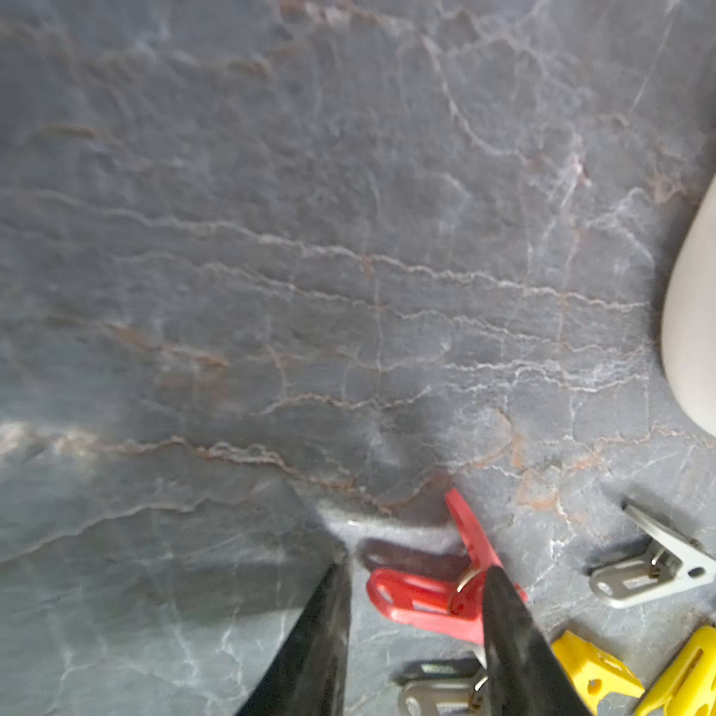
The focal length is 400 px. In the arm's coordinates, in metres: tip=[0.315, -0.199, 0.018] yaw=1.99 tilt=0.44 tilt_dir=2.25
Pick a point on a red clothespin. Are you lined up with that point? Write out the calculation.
Red clothespin: pixel (422, 598)
Going straight down, the gripper lands at: (402, 565)
Offset right in the picture ≈ 0.003 m
Offset up in the picture ≈ -0.007 m
Picture right, in the arm's axes = (cos(yaw), sin(yaw)) = (cos(1.99), sin(1.99)) = (-0.407, 0.913)
Picture up, in the arm's axes = (-sin(yaw), cos(yaw)) = (-0.913, -0.407)
Move = offset right × picture right + offset up × picture up = 0.003 × (-0.407, 0.913) + (-0.007) × (-0.913, -0.407) = (0.005, 0.006) m
Goal = tip + move = (0.315, -0.199) + (0.005, 0.006) = (0.320, -0.193) m
Length of the move = √(0.005² + 0.006²) = 0.008 m
Lined up (within 0.02 m)? 0.008 < 0.02, so yes
